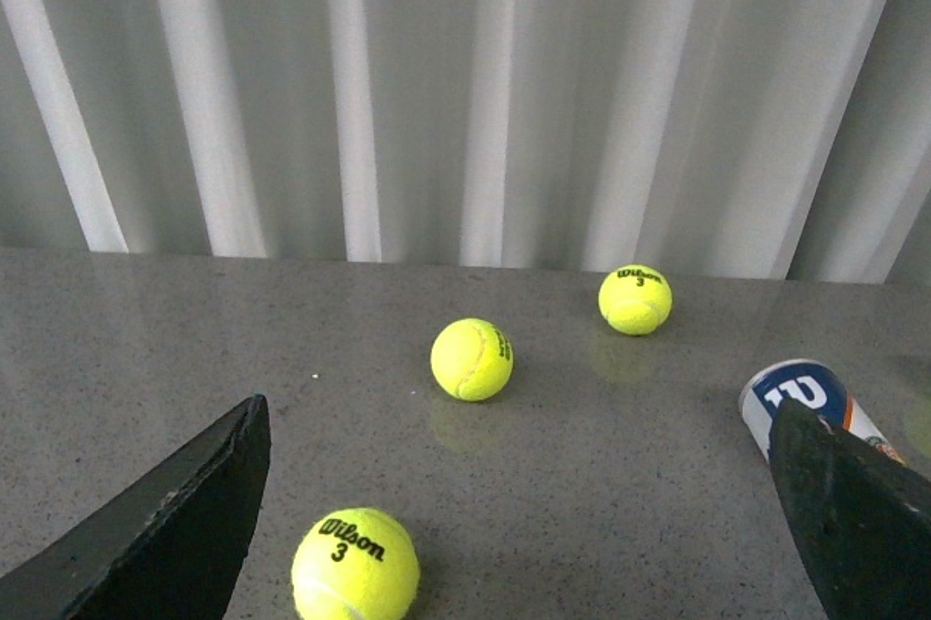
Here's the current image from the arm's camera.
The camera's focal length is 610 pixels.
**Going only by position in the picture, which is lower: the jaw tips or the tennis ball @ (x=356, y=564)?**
The tennis ball @ (x=356, y=564)

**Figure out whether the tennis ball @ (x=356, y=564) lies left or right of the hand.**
Left

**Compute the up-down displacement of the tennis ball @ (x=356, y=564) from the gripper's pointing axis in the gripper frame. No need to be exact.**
Down: 204 mm

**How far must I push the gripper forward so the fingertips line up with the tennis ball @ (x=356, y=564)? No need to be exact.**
122 mm

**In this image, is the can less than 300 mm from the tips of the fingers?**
No

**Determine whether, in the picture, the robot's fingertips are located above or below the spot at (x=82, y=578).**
Above

